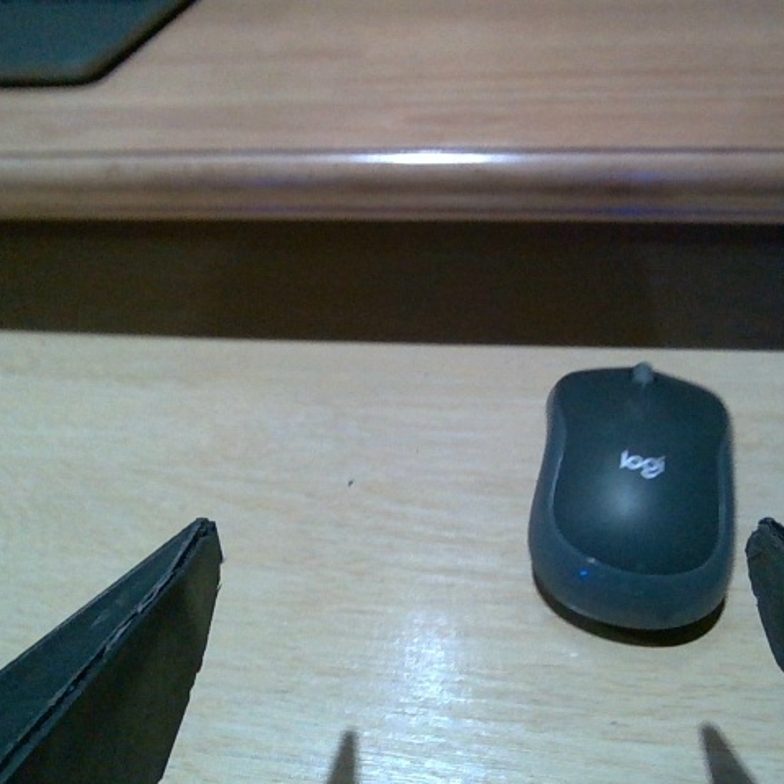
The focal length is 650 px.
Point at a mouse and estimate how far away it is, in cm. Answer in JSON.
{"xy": [629, 538], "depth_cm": 16.7}
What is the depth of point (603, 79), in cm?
24.9
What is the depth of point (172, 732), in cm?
8.7
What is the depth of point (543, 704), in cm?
17.0
